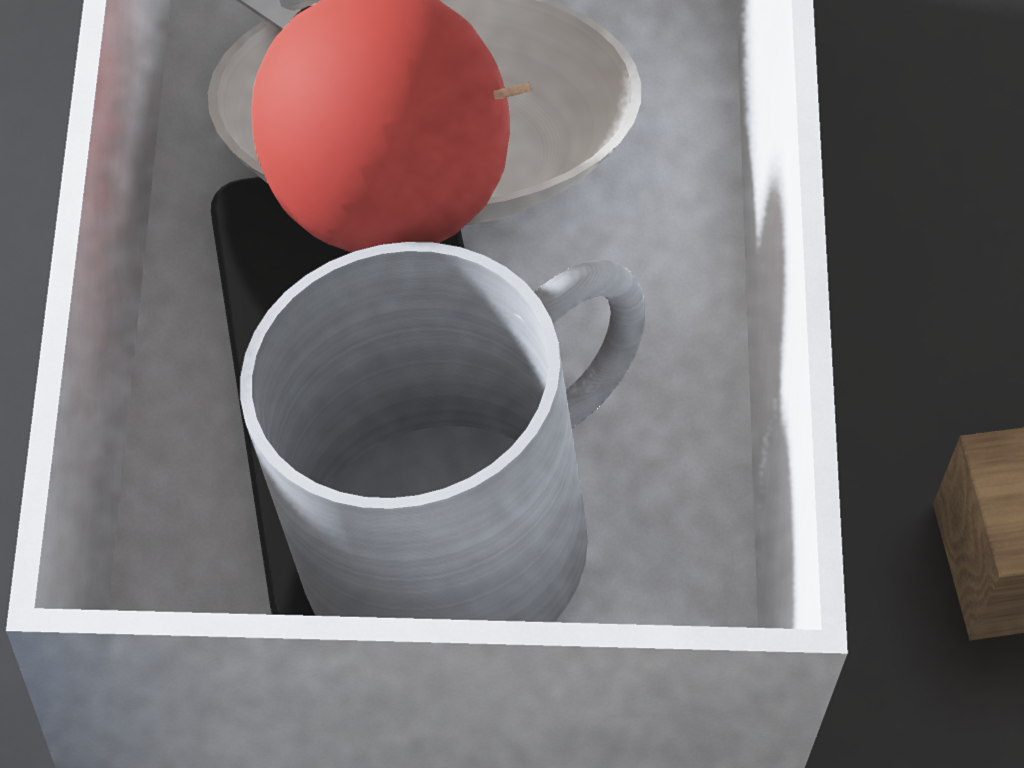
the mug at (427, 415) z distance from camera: 74 cm
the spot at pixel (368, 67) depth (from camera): 66 cm
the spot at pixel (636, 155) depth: 81 cm
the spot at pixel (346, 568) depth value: 66 cm
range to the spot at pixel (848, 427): 77 cm
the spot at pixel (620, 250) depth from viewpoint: 79 cm
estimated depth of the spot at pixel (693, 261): 79 cm
